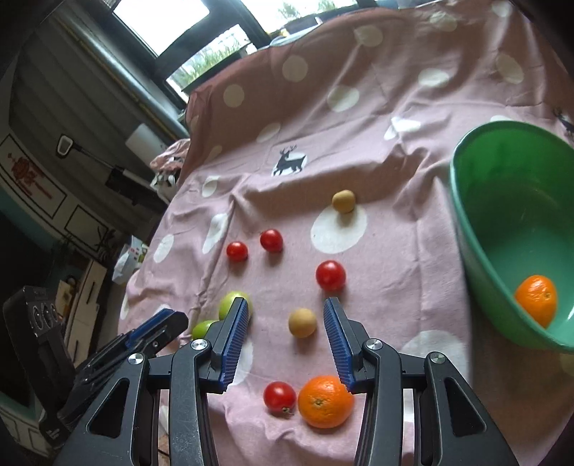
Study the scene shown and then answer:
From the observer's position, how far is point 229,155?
1.698 feet

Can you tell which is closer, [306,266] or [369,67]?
[306,266]

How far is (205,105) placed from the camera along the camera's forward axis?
20.18 inches

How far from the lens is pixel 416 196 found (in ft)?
0.609

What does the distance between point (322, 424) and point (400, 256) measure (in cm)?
15.5

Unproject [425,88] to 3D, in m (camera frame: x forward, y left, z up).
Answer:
(0.264, -0.253, 0.286)

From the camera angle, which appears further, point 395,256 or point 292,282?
point 292,282

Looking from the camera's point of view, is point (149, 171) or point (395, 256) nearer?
point (395, 256)

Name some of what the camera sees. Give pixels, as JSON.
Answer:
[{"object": "green plastic bowl", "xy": [477, 229]}]

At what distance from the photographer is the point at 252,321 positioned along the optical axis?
233 mm

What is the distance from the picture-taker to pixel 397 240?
0.639ft

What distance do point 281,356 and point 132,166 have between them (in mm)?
1603

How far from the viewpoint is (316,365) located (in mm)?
173

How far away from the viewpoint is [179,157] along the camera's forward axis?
0.666 metres

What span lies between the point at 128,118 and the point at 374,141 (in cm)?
133.4

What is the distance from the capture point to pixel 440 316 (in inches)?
4.78

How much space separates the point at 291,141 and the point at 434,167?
297 mm

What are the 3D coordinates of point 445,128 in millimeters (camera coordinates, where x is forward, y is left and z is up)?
(224, -230, 170)
